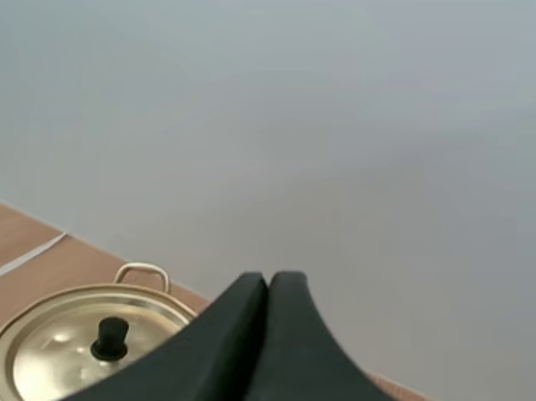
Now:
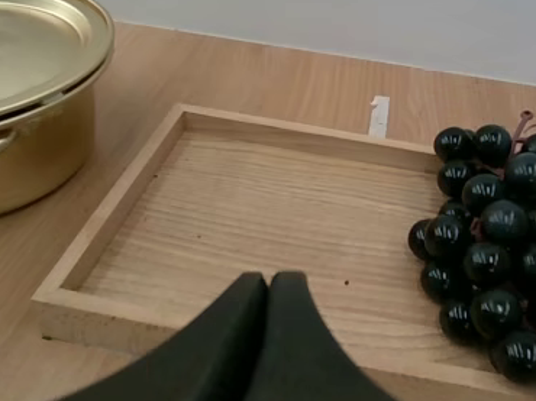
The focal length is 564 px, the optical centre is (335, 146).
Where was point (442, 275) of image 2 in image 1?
out of view
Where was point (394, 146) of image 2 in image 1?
out of view
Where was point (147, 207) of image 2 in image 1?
out of view
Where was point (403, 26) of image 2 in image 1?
[426, 366]
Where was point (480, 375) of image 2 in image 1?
out of view
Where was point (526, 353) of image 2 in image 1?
out of view
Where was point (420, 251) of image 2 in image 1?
out of view
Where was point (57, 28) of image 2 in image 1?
hidden
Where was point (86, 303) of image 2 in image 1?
out of view
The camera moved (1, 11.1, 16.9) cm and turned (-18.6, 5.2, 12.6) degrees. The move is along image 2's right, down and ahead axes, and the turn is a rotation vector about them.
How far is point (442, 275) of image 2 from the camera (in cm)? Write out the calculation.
Same point in image 1: out of view, so can't triangulate
Estimated depth: about 25.7 cm
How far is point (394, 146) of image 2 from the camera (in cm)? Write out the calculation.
Same point in image 1: out of view, so can't triangulate
Estimated depth: about 34.1 cm
